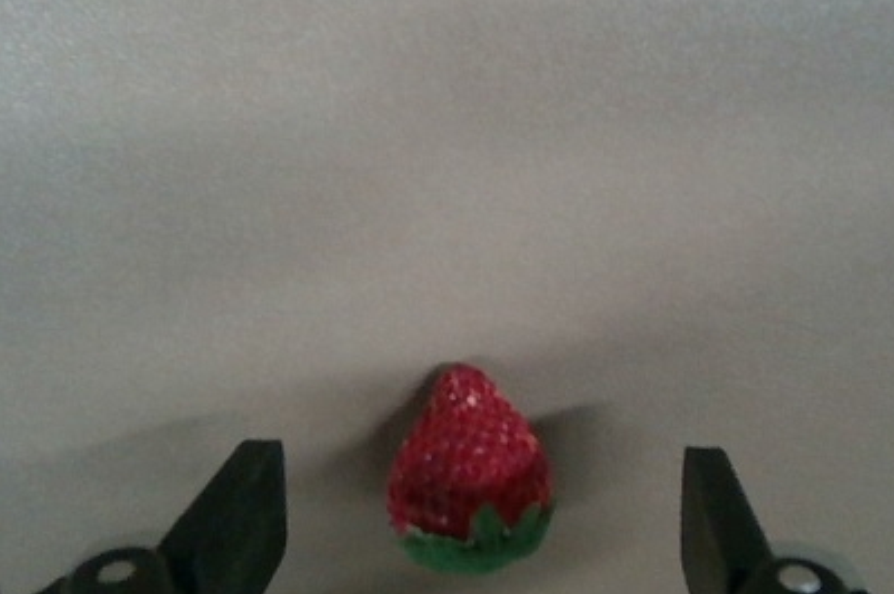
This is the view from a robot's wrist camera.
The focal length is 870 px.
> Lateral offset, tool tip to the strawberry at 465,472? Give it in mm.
Left: 2 millimetres
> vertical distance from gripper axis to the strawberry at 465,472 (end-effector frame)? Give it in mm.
Up: 12 millimetres
